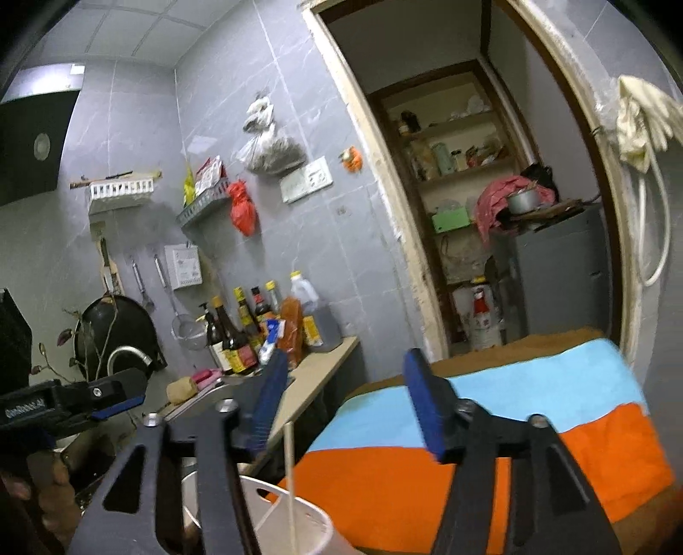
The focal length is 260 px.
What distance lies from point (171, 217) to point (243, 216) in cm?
37.2

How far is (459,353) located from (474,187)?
124.5 cm

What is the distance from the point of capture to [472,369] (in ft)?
1.317

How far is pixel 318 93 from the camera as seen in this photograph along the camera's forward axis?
64.0 cm

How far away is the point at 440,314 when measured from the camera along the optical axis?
0.774m

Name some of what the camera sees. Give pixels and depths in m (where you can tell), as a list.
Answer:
- white holder (307,525)
- chopstick (289,474): 0.165 m

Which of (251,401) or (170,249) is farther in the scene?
(170,249)

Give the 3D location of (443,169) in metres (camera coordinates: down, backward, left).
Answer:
(-0.870, -1.689, -0.734)

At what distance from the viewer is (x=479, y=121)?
1495 mm

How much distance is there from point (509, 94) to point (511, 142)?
367 millimetres

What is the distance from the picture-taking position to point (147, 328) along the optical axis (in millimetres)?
663

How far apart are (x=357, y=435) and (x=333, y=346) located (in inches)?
16.77

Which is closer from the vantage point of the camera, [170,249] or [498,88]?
[170,249]

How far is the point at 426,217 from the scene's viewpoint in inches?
70.66

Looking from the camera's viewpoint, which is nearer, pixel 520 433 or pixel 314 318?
pixel 520 433

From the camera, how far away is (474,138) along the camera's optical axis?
1.566 metres

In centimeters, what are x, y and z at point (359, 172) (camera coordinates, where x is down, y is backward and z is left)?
(-32.1, -67.9, -4.4)

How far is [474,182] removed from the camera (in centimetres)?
166.7
